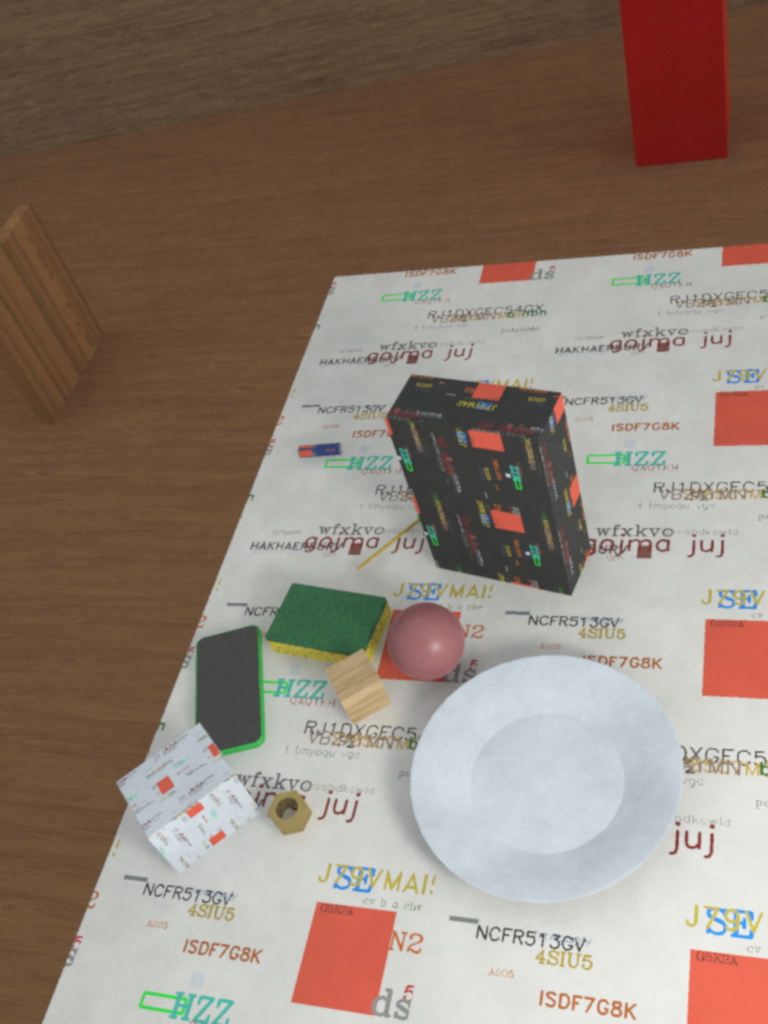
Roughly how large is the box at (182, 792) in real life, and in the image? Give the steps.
Physical size ≈ 9.6 cm
Opposite edges: (155, 754), (218, 843)
Size in pixels = √((218 - 155)² + (843 - 754)²) = 109 px
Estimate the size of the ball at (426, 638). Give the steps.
Physical size ≈ 7.0 cm
Opposite edges: (426, 602), (426, 679)
Size in pixels = 679 - 602 = 77 px
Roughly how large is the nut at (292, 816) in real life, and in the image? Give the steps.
Physical size ≈ 4.0 cm
Opposite edges: (276, 794), (303, 830)
Size in pixels = √((303 - 276)² + (830 - 794)²) = 45 px
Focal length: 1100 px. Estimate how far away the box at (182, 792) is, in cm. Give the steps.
Distance from the camera = focal length × physical size / size in pixels = 1100 × 9.6 / 109 = 96.9 cm
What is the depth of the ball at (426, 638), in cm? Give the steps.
Distance from the camera = focal length × physical size / size in pixels = 1100 × 7.0 / 77 = 100.0 cm
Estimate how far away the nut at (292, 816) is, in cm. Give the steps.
Distance from the camera = focal length × physical size / size in pixels = 1100 × 4.0 / 45 = 97.8 cm
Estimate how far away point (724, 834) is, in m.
0.869
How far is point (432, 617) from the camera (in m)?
0.996
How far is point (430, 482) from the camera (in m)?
1.016
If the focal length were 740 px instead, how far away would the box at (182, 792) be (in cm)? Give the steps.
Distance from the camera = focal length × physical size / size in pixels = 740 × 9.6 / 109 = 65.2 cm
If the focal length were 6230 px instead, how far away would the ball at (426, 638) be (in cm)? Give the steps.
Distance from the camera = focal length × physical size / size in pixels = 6230 × 7.0 / 77 = 566.4 cm
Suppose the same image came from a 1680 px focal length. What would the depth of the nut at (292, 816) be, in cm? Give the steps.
Distance from the camera = focal length × physical size / size in pixels = 1680 × 4.0 / 45 = 149.3 cm
